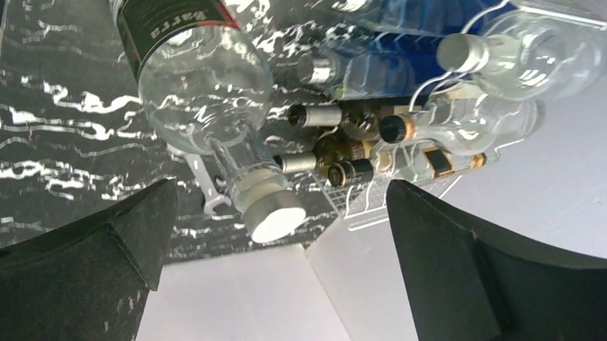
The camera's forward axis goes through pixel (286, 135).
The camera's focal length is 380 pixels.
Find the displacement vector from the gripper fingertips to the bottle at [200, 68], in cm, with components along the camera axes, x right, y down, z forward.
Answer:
(-5.3, -6.2, 9.1)
